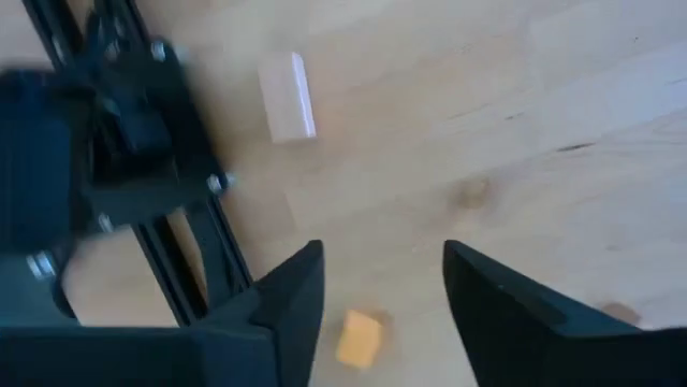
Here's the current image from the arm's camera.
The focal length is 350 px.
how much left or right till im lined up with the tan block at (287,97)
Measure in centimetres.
About 6 centimetres left.
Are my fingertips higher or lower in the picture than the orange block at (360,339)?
The fingertips are higher in the picture.
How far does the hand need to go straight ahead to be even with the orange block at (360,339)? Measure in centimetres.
About 15 centimetres along the axis.
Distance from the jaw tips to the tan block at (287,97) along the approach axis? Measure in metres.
About 0.19 metres along the axis.
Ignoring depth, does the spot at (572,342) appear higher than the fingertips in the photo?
No.
